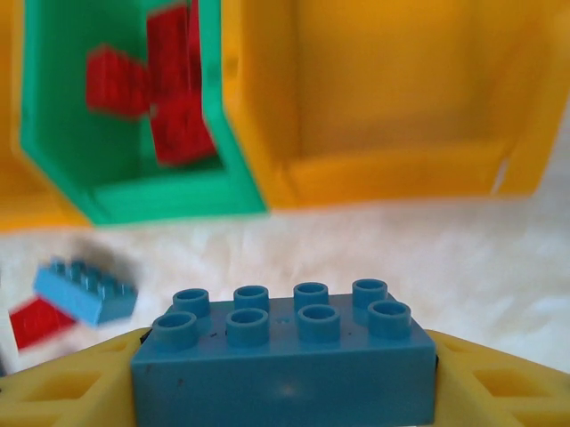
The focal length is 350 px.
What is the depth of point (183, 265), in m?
0.238
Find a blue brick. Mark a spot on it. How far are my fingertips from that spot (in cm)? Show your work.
Where the fingertips would meet: at (287, 349), depth ≈ 9.3 cm
Blue brick: at (250, 365), depth ≈ 6.7 cm
Forward = object depth − fingertip depth = 6.7 − 9.3 = -2.6 cm
Right of the fingertips ≈ -0.7 cm
Down from the fingertips ≈ -0.7 cm
Total distance = √(forward² + right² + down²) = √((-2.6)² + (-0.7)² + (-0.7)²) = 2.8 cm
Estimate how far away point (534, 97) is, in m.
0.119
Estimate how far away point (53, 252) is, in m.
0.281
